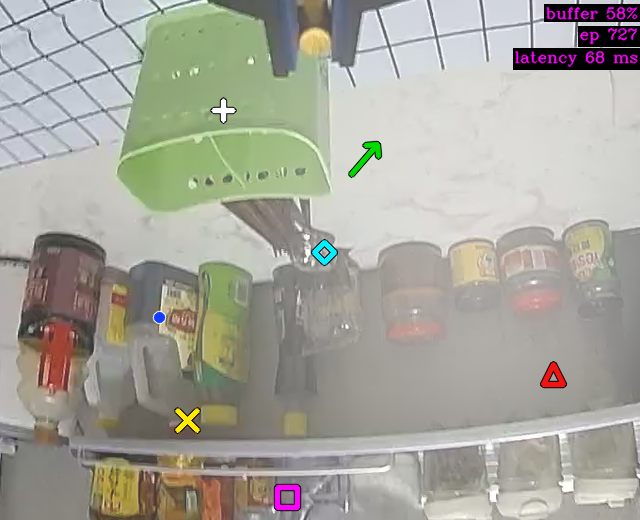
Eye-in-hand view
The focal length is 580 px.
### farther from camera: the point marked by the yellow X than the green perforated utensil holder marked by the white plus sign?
Yes.

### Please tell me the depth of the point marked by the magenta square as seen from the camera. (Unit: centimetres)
72.3 centimeters.

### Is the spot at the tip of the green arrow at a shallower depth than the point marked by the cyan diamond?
Yes.

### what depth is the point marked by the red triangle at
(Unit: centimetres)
75.5 centimeters.

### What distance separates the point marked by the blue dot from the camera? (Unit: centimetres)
84.6 centimeters.

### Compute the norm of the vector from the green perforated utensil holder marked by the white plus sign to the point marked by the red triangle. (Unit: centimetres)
61.2 centimeters.

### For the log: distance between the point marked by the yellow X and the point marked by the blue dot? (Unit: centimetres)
16.4 centimeters.

